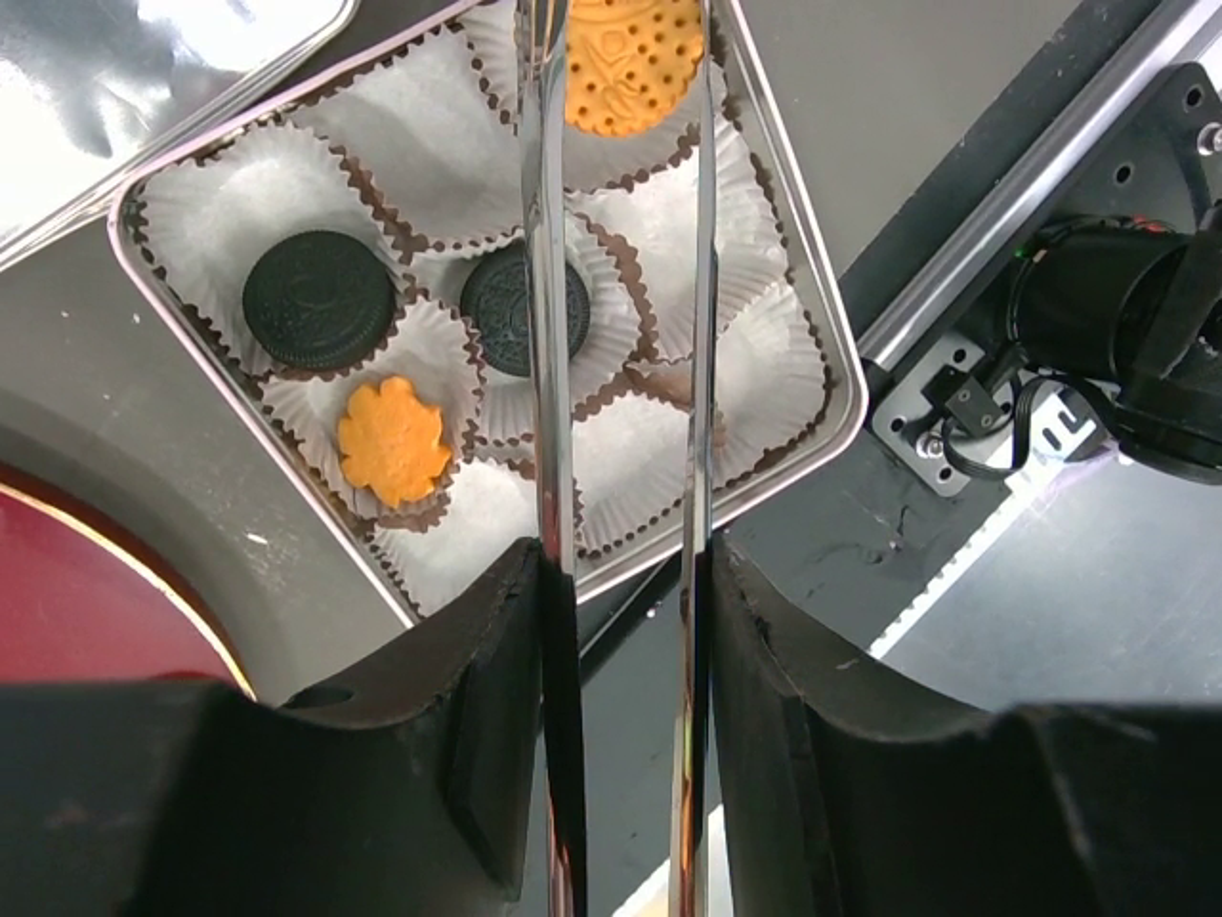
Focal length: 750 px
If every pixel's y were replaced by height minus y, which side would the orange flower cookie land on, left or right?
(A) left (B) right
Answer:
A
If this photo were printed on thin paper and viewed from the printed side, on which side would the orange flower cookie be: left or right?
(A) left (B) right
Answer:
A
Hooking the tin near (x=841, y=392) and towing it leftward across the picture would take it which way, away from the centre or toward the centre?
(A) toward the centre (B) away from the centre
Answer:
A
